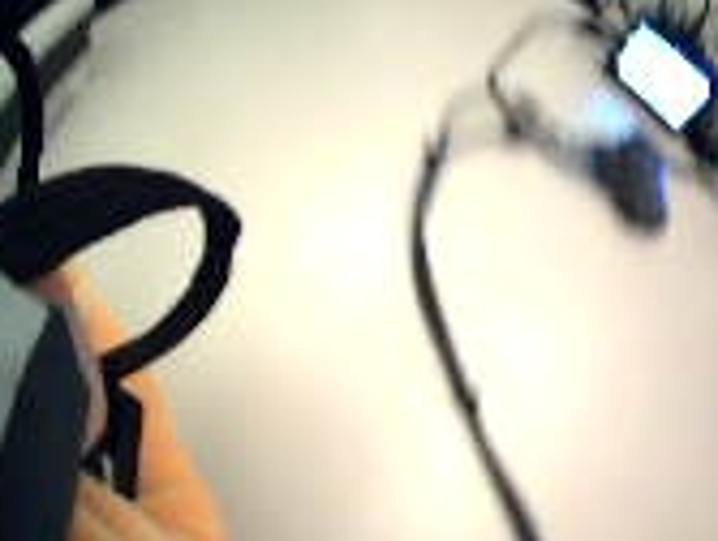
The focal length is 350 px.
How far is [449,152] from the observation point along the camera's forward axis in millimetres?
243

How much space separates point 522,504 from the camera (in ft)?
0.462

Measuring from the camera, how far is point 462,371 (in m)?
0.174

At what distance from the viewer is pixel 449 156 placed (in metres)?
0.242

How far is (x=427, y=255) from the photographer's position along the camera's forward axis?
20.3 centimetres

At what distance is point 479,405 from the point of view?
16.6 cm
